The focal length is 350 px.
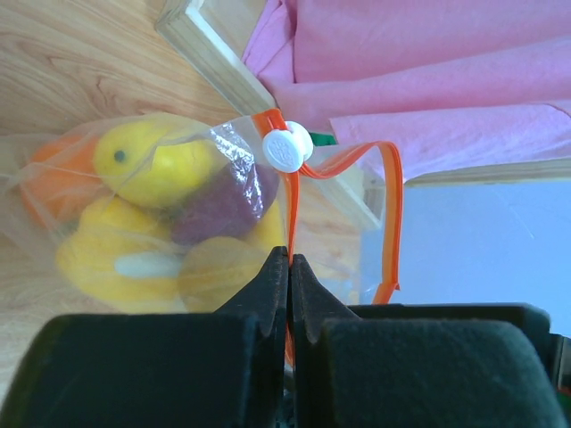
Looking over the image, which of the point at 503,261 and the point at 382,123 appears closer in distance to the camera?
the point at 382,123

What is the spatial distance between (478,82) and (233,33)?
305mm

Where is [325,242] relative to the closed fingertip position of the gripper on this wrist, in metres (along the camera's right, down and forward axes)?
(0.065, 0.030, 0.509)

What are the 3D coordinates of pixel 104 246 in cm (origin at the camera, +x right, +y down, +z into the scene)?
(-12.2, 1.9, 22.6)

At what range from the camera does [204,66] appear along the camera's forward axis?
15.69 inches

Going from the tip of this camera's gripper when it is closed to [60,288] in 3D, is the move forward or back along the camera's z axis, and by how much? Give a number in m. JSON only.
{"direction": "forward", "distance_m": 0.141}

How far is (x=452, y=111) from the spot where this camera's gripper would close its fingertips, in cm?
23.7

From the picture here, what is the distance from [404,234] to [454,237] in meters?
0.105

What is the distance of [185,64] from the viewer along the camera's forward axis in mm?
396

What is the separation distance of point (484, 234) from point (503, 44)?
0.448m

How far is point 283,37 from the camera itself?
1.741 ft

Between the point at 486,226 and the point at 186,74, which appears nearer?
the point at 186,74

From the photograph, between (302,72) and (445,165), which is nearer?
(445,165)

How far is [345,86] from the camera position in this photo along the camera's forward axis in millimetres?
390

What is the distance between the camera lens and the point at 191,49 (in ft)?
1.243

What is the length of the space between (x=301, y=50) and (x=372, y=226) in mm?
387

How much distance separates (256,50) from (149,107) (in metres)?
0.197

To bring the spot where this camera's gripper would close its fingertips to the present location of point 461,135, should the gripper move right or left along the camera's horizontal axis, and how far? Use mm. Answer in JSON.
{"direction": "right", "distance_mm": 148}

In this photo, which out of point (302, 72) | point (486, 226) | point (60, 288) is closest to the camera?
point (60, 288)

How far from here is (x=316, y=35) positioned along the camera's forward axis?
0.484 m

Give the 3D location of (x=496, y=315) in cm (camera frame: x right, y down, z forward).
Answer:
(7.0, 3.4, 11.8)

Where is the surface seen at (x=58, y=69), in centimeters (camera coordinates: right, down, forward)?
(-19.6, -12.5, 28.9)

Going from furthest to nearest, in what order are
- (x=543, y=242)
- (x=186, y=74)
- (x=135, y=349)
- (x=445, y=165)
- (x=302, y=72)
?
(x=543, y=242), (x=302, y=72), (x=186, y=74), (x=445, y=165), (x=135, y=349)

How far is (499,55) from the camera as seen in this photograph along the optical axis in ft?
1.028

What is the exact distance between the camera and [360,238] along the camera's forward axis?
31.20 inches

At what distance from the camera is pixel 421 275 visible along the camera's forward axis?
76.1 cm

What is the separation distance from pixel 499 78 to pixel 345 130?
143 millimetres
